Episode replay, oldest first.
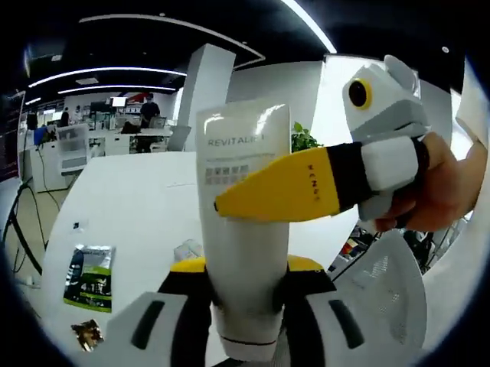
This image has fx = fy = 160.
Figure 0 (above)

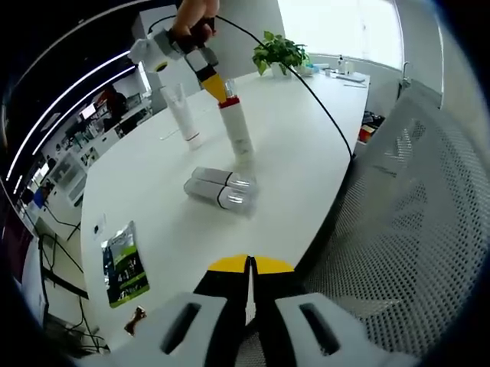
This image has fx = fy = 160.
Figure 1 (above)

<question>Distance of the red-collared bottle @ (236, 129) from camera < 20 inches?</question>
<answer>yes</answer>
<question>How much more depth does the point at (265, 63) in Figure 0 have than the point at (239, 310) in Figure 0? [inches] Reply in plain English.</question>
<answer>The point at (265, 63) in Figure 0 is farther from the camera than the point at (239, 310) in Figure 0 by 107.7 inches.</answer>
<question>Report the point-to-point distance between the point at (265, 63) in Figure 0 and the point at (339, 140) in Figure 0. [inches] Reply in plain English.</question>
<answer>Straight-line distance, the point at (265, 63) in Figure 0 to the point at (339, 140) in Figure 0: 91.4 inches.</answer>
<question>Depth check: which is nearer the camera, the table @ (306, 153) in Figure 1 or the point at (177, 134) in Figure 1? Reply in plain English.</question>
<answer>Looking at the table @ (306, 153) in Figure 1 and the point at (177, 134) in Figure 1, what sits nearer the lens is the table @ (306, 153) in Figure 1.</answer>
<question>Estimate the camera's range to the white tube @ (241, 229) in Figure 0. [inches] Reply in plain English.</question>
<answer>Looking through the camera, the white tube @ (241, 229) in Figure 0 is about 2.8 inches away.</answer>
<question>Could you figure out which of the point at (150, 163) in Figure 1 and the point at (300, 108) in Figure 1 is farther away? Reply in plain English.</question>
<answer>Out of the point at (150, 163) in Figure 1 and the point at (300, 108) in Figure 1, the one further from the camera is the point at (300, 108) in Figure 1.</answer>
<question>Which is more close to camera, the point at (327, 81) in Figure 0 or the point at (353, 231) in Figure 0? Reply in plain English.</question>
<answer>Checking the point at (327, 81) in Figure 0 against the point at (353, 231) in Figure 0, the one with less depth is the point at (353, 231) in Figure 0.</answer>
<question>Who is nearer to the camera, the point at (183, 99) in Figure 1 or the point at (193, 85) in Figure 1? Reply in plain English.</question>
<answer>Between the point at (183, 99) in Figure 1 and the point at (193, 85) in Figure 1, the lens is nearest to the point at (183, 99) in Figure 1.</answer>
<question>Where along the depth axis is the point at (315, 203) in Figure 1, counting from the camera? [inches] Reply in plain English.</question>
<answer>The scene depth at the point at (315, 203) in Figure 1 is 8.8 inches.</answer>
